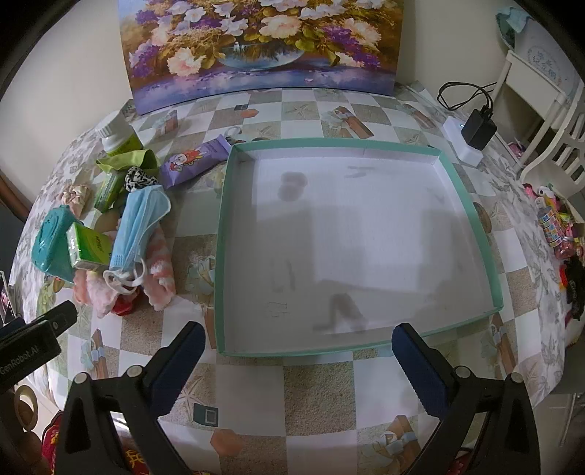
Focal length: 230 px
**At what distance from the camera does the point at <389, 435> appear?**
5.7 in.

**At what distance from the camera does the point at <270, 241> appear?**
8.8 in.

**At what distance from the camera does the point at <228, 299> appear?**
7.8 in.

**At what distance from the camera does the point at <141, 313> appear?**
7.6 in.

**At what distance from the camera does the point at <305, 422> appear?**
6.1 in.

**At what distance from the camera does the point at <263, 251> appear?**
8.6 in.

